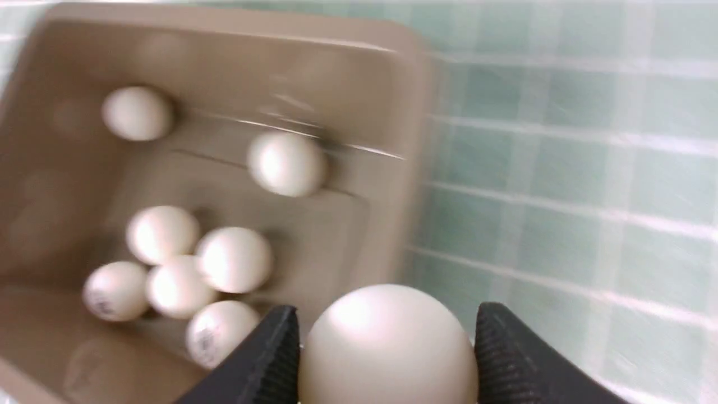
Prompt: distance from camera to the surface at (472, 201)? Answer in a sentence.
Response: The surface at (472, 201) has a depth from the camera of 28.7 cm.

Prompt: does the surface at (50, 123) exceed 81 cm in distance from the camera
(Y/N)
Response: N

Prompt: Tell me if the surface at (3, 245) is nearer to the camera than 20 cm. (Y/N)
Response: N

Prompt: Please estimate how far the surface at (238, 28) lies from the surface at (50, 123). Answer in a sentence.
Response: The vector from the surface at (238, 28) to the surface at (50, 123) has a length of 16.8 cm.

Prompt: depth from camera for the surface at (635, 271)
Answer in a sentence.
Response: In camera coordinates, the surface at (635, 271) has a depth of 24.7 cm.

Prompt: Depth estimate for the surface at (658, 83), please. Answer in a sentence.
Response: In camera coordinates, the surface at (658, 83) has a depth of 26.2 cm.

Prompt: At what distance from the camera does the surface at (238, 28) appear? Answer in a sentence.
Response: The camera sees the surface at (238, 28) at a depth of 25.4 cm.

